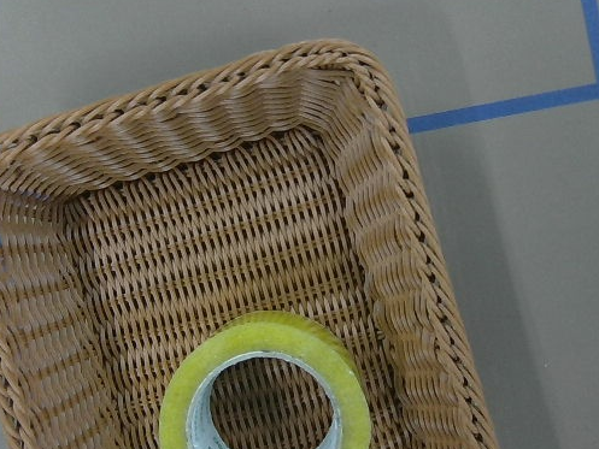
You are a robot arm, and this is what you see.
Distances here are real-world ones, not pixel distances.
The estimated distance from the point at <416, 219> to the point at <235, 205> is 11.5 centimeters.
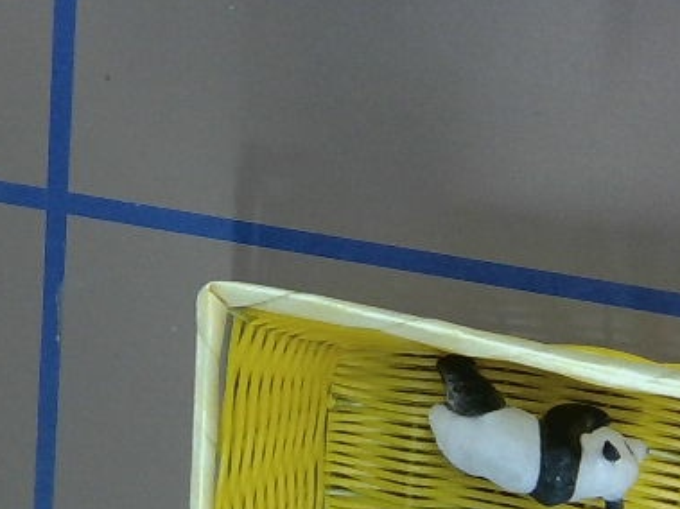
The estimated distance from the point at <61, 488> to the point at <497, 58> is 28.6 centimeters.
